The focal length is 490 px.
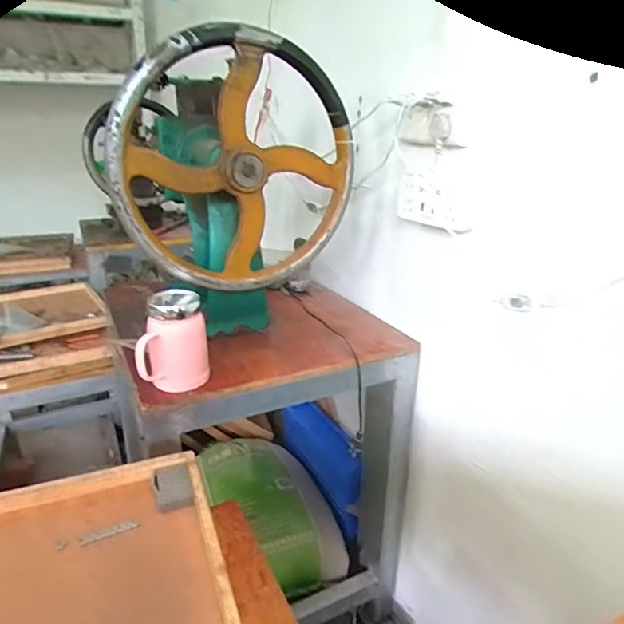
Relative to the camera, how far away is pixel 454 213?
0.764 metres

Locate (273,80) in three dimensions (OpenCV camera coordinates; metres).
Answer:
(-0.106, -0.633, 1.329)

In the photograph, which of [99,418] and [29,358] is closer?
[29,358]

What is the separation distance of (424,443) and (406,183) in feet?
1.633

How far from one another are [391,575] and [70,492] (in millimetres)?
826

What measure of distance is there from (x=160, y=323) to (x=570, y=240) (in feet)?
1.916

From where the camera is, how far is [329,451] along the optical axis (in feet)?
4.167

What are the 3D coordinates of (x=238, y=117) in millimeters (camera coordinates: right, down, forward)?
(-112, -298, 743)

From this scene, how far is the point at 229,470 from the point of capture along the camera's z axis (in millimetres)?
1222

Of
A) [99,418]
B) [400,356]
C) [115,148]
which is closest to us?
[115,148]

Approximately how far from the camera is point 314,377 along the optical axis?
81.0 cm

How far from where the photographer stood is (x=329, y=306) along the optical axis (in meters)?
1.097

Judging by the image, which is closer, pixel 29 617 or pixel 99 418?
pixel 29 617

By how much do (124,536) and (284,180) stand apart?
1105mm

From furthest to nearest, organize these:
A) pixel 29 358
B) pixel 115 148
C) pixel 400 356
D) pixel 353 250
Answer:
pixel 29 358 > pixel 353 250 > pixel 400 356 > pixel 115 148

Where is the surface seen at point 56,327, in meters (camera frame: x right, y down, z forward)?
(-0.714, 0.043, 1.355)

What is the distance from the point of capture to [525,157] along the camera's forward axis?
701 mm

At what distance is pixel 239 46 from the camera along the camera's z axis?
703 millimetres

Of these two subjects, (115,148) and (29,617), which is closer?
(29,617)

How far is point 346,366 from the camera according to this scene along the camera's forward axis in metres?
0.842

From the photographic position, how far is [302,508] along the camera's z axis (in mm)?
1152

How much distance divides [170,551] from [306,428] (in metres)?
0.846

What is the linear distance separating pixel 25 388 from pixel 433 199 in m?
1.038
